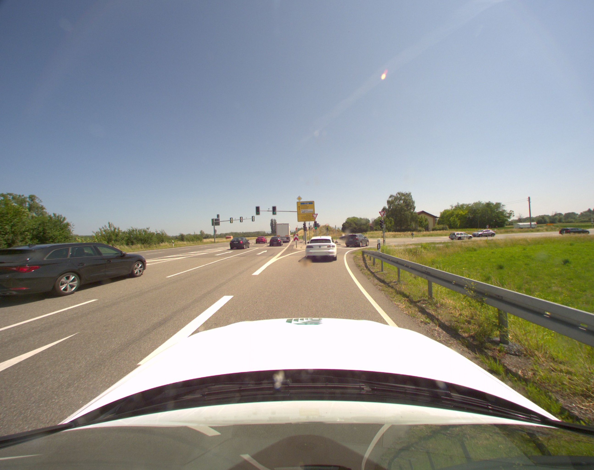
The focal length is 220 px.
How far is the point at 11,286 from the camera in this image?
502cm

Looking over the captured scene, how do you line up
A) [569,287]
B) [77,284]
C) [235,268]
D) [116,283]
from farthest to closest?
[569,287] → [235,268] → [116,283] → [77,284]

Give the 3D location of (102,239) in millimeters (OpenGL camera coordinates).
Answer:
(-24543, -652, -27395)

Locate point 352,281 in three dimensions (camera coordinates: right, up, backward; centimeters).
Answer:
(166, -154, -724)

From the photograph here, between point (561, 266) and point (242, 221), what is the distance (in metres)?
52.7

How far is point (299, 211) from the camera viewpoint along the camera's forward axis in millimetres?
33505

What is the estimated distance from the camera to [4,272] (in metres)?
4.98

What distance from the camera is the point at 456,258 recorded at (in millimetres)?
23285

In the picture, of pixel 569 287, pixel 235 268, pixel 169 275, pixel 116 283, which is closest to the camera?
pixel 116 283

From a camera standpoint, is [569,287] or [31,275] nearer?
[31,275]

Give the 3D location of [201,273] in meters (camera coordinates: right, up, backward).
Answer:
(-4.21, -1.67, -9.40)

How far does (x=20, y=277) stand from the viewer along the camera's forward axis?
16.9 feet

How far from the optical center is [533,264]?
18.5 meters

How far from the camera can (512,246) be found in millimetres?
30963

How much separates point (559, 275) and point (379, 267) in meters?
13.6

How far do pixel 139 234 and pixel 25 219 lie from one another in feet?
45.3

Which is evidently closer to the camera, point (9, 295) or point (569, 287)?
point (9, 295)

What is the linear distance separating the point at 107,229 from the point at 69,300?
1189 inches

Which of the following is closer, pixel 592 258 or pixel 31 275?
pixel 31 275

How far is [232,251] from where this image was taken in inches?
906

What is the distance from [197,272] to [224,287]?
3746 millimetres

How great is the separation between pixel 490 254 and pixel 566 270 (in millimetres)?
9577

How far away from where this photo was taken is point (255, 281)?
291 inches
